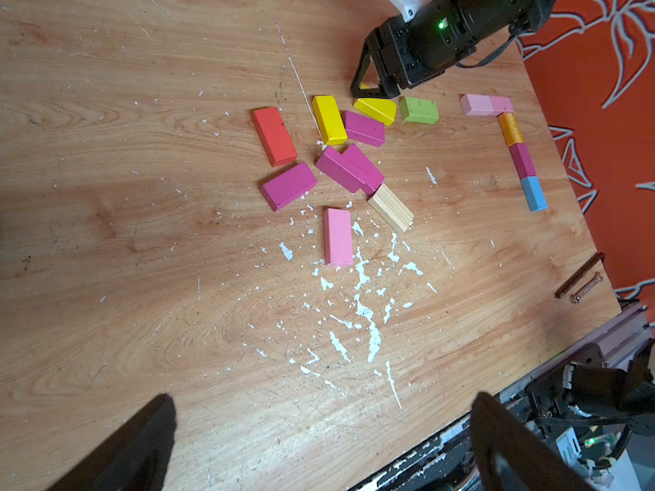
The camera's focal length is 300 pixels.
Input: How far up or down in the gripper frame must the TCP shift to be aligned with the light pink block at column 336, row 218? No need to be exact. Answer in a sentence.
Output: The TCP, moving up or down in the tool frame to center on the light pink block at column 336, row 218, needs to go 4 cm down.
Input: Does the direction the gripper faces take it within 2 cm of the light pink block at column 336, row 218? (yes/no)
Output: No.
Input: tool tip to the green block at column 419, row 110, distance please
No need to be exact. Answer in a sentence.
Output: The fingertips are 43 cm from the green block at column 419, row 110.
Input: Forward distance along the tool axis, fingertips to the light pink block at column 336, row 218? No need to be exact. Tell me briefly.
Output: Something like 25 cm.
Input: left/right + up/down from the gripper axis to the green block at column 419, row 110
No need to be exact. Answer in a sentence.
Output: The alignment correction needed for the green block at column 419, row 110 in gripper coordinates is 14 cm right and 5 cm up.
